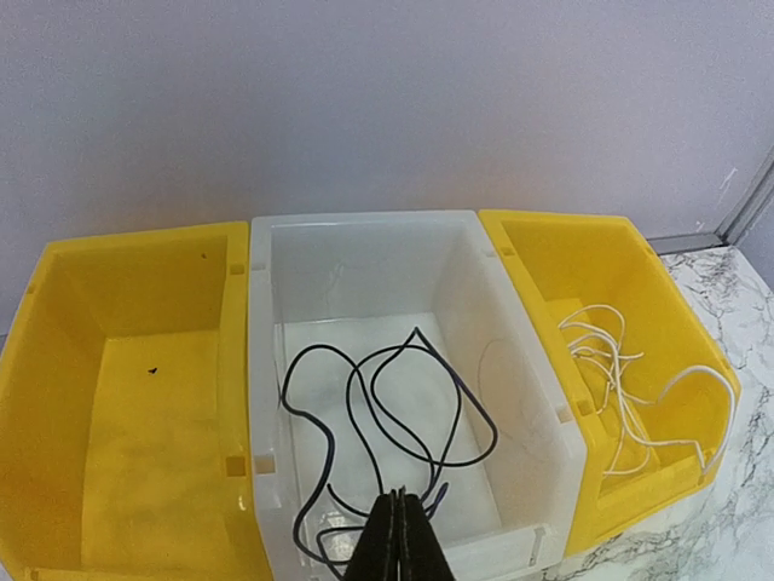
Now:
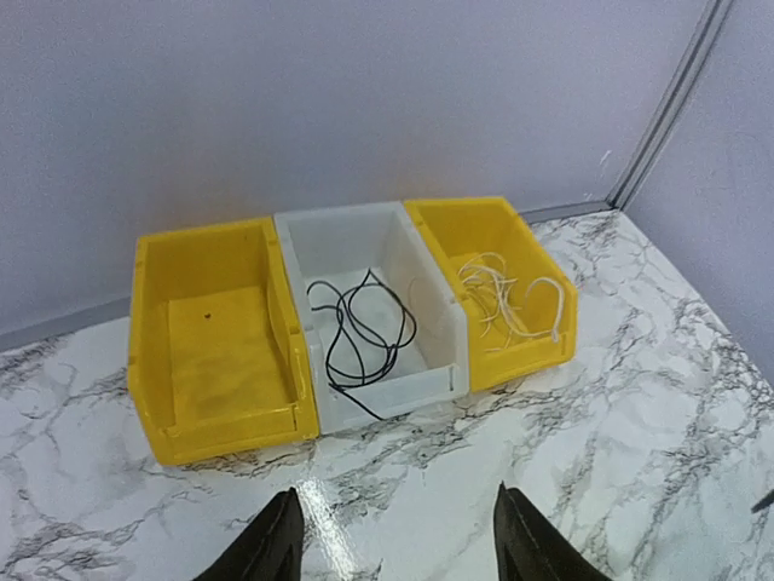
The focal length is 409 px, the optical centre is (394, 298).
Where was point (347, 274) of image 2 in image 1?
[379, 320]
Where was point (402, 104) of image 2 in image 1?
[485, 49]
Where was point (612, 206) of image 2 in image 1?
[724, 240]
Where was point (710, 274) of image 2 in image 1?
out of view
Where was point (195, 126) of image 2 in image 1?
[123, 62]
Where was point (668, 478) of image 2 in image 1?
out of view
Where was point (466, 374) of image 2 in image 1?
[563, 541]
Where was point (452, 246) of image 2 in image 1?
[548, 287]
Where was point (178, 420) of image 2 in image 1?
[85, 533]
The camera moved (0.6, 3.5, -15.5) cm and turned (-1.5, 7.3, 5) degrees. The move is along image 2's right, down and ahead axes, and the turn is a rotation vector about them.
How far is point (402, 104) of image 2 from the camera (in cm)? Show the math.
Same point in image 1: (485, 49)
Lens distortion: too large to triangulate
Estimated depth ≈ 34.5 cm
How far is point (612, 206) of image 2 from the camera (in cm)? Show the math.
Same point in image 1: (724, 240)
Lens distortion: too large to triangulate
Estimated depth ≈ 66.8 cm
